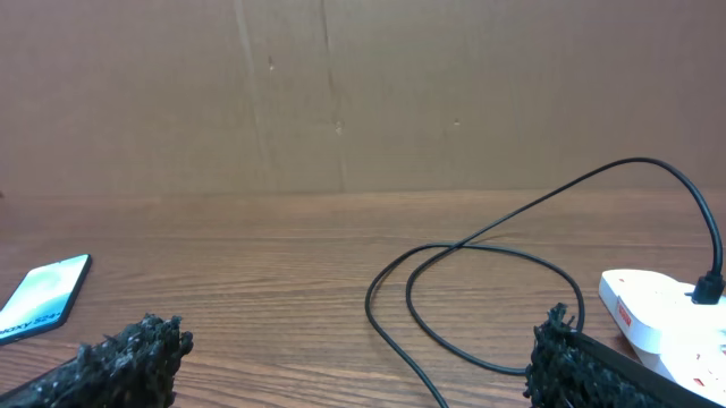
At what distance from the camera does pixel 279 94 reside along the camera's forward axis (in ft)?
2.034

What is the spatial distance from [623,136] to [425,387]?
48.8cm

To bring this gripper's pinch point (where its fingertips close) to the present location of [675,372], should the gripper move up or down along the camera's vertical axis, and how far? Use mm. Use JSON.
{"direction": "down", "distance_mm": 84}

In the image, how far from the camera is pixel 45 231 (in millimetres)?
645

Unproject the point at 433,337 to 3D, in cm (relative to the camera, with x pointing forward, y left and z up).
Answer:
(33.7, -6.8, -12.4)

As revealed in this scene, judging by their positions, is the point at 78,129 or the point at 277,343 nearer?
the point at 277,343

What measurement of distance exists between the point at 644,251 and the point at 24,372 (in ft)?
2.173

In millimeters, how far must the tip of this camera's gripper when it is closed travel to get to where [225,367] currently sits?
289

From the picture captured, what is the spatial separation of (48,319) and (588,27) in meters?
0.756

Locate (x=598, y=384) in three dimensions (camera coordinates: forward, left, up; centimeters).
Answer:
(7.1, -4.6, -3.6)

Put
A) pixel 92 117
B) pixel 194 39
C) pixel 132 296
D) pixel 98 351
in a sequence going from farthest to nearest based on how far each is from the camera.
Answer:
pixel 92 117
pixel 194 39
pixel 132 296
pixel 98 351

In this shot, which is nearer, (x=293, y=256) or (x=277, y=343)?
(x=277, y=343)

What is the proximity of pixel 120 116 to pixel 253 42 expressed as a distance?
12.43 inches

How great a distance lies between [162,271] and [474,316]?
397 millimetres

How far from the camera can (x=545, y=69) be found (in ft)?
1.727

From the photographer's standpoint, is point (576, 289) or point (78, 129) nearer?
point (576, 289)

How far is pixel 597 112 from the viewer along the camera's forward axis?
0.536 meters

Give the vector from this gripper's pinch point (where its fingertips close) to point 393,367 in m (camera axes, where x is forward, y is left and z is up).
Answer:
(0.218, -0.029, -0.106)

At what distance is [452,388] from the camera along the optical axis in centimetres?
28.9

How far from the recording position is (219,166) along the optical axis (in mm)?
699

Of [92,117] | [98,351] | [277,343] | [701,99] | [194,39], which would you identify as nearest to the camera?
[98,351]

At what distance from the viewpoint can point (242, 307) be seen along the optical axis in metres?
0.403

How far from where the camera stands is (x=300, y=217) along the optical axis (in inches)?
23.33

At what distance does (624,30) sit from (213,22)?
60.2 cm

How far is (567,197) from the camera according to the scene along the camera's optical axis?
560 millimetres

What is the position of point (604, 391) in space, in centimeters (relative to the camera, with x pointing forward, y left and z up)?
(7.0, -4.7, -3.6)

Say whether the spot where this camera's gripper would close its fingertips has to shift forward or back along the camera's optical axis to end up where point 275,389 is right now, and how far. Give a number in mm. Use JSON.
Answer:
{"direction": "forward", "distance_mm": 211}
